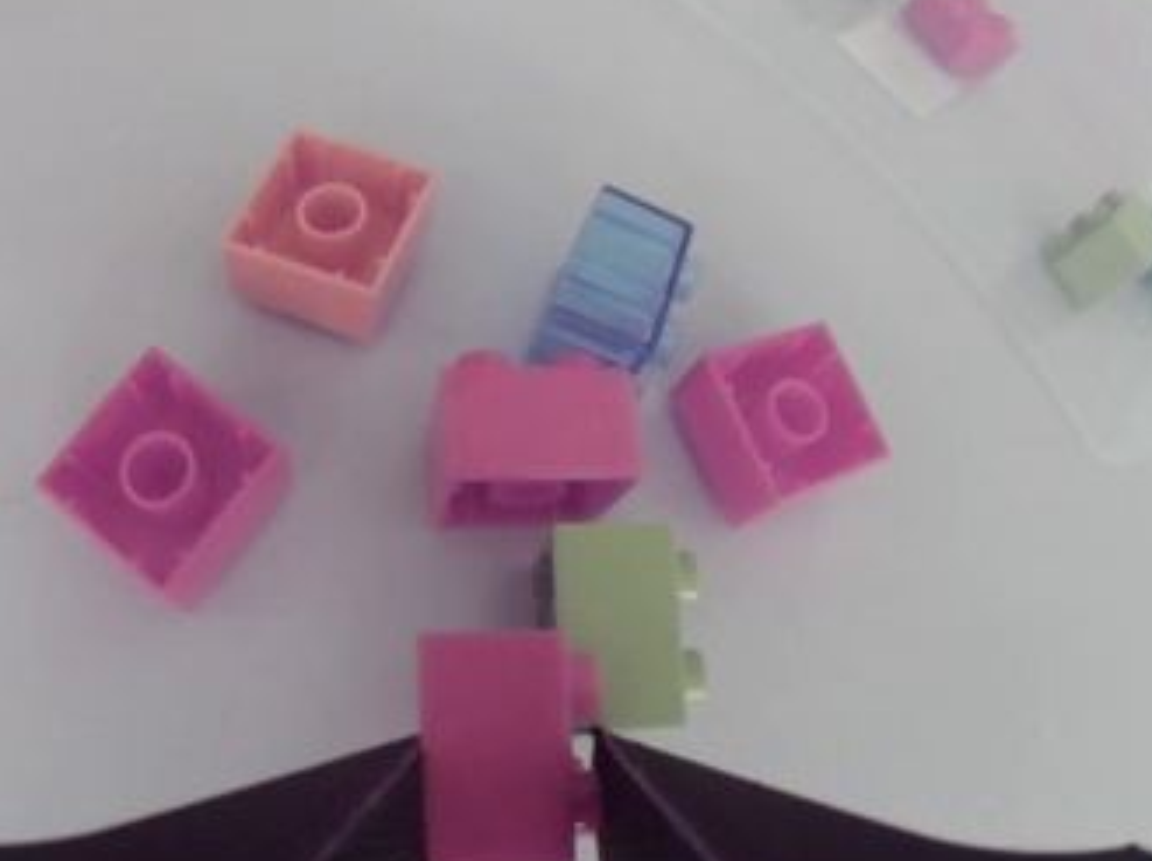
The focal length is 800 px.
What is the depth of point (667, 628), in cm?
12.2
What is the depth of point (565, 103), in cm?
17.9
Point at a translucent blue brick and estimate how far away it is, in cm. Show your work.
Position in the image: (632, 271)
Edge pixels: (562, 272), (666, 312)
Size in the image = sqrt((666 - 562)^2 + (312 - 272)^2) = 111 px
Actual size ≈ 2.0 cm
Depth = focal length * actual size / size in the image = 800 * 2.0 / 111 = 14.4 cm
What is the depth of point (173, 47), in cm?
16.2
